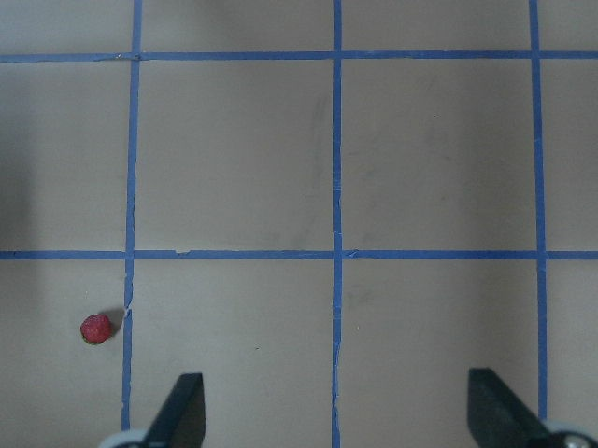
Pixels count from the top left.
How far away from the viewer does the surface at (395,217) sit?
Approximately 50.4 cm.
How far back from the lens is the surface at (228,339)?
Approximately 50.0 cm.
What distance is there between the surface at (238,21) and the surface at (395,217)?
Approximately 29.9 cm.
